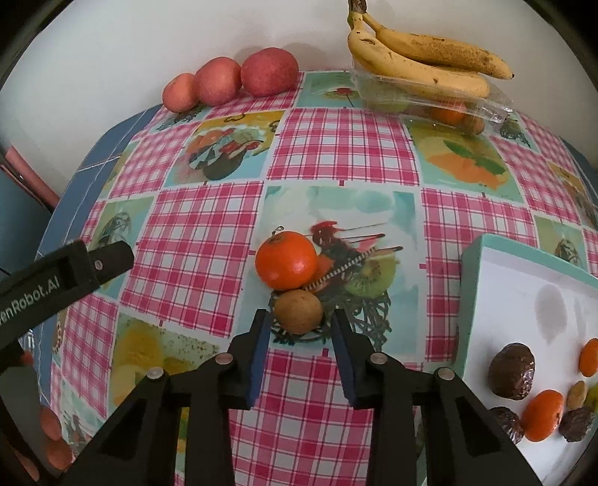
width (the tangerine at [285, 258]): 3 centimetres
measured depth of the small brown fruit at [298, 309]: 12 centimetres
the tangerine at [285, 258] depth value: 12 centimetres
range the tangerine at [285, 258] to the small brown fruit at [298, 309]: 3 centimetres
